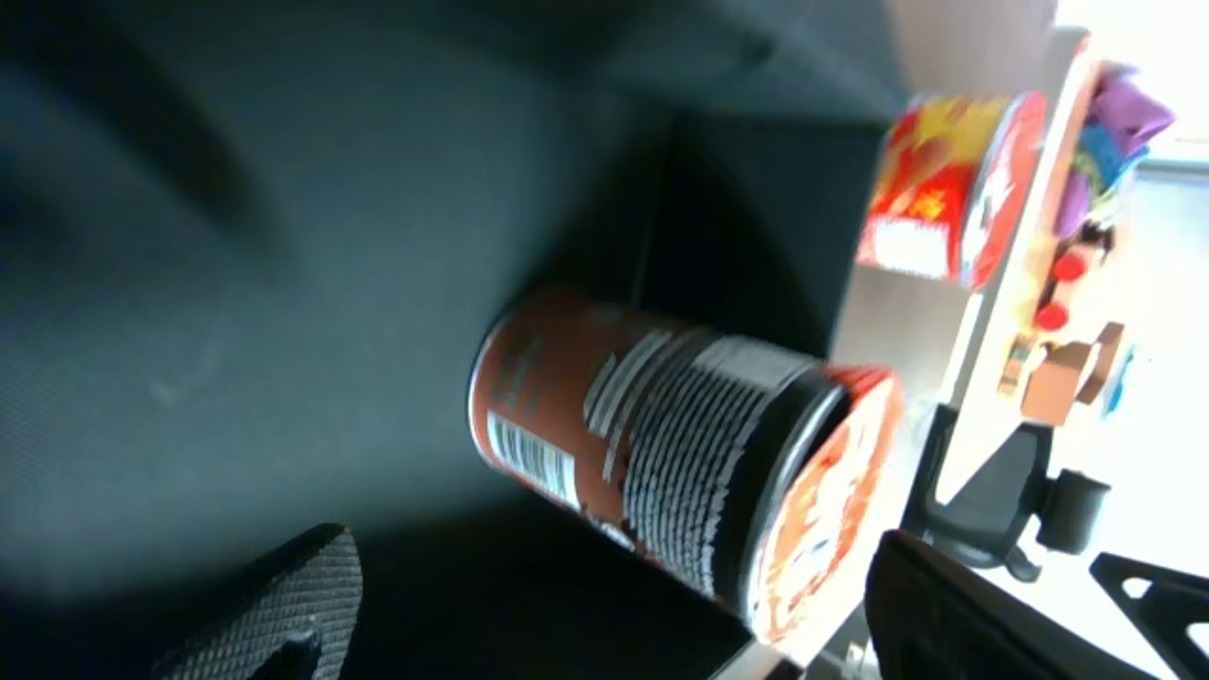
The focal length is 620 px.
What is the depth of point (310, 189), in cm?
13.4
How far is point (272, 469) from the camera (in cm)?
14.7
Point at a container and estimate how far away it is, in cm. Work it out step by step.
Location: (964, 142)
Opposite edges: (928, 277), (975, 98)
Span in pixels = √((975 − 928)² + (277 − 98)²) = 185 px
Physical span ≈ 6.4 cm
Depth = focal length × physical span / span in pixels = 620 × 6.4 / 185 = 21.4 cm
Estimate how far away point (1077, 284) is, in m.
1.314
